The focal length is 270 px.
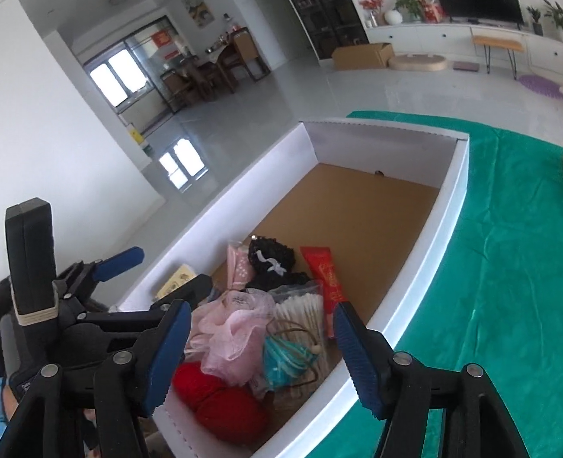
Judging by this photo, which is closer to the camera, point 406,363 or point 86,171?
point 406,363

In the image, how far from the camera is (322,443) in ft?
0.65

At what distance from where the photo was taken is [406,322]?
0.25 metres

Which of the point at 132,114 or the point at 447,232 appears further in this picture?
the point at 132,114

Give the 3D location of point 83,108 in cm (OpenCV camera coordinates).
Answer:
(-148.1, -94.5, 146.9)

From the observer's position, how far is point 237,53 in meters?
3.44

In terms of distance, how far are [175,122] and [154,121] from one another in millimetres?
812

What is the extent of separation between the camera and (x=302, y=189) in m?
0.48

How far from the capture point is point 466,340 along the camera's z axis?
209 millimetres

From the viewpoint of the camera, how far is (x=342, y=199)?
42.2 centimetres

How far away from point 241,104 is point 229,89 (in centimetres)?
97.1

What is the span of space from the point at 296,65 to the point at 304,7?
110.7cm

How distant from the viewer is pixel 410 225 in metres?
0.34

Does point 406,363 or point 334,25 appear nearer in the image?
point 406,363

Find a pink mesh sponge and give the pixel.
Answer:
(231, 338)

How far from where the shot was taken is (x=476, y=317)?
21.9 centimetres

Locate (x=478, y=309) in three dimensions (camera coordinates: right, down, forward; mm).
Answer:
(217, 85, 223)

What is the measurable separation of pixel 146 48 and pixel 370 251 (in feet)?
18.95
